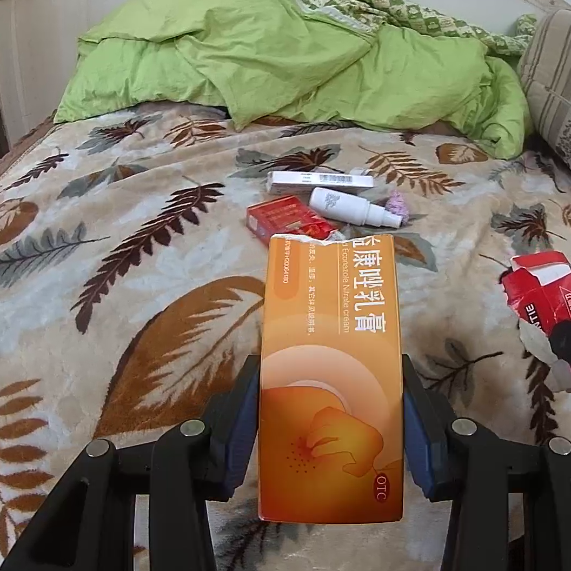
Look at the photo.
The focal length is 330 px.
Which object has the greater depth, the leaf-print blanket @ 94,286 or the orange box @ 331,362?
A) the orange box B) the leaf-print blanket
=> B
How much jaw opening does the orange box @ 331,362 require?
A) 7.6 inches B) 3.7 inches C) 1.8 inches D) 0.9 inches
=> C
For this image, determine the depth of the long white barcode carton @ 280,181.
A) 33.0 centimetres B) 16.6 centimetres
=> A
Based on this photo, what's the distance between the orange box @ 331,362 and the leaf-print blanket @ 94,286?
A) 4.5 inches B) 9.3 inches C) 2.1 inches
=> B
